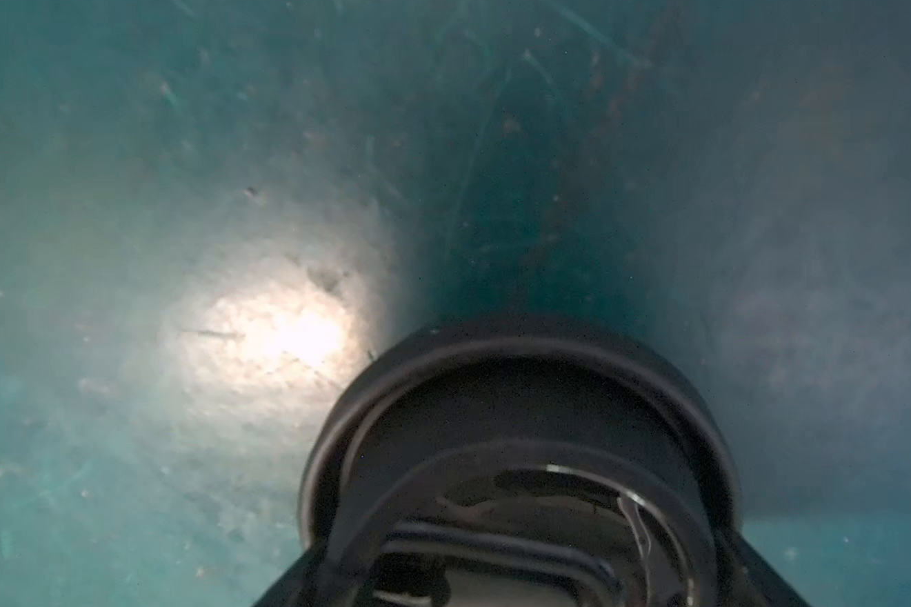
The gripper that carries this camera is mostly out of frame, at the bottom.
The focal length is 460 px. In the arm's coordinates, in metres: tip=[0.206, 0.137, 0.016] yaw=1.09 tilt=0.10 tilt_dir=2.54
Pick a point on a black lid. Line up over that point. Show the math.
Black lid: at (515, 413)
Spot straight below the gripper: (512, 581)
Error right in the picture ≈ -0.001 m
Error up in the picture ≈ 0.040 m
Picture right, in the arm's axes = (cos(yaw), sin(yaw)) = (cos(1.09), sin(1.09)) = (0.462, 0.887)
Picture up, in the arm's axes = (-sin(yaw), cos(yaw)) = (-0.887, 0.462)
Move = error right · picture right + error up · picture up = -0.001 · (0.462, 0.887) + 0.040 · (-0.887, 0.462) = (-0.036, 0.018) m
Target = tip + move = (0.206, 0.137) + (-0.036, 0.018) = (0.170, 0.155) m
Distance to move = √((-0.036)² + 0.018²) = 0.040 m
Lined up before the move (within 0.02 m)? 0.040 ≥ 0.02, so no
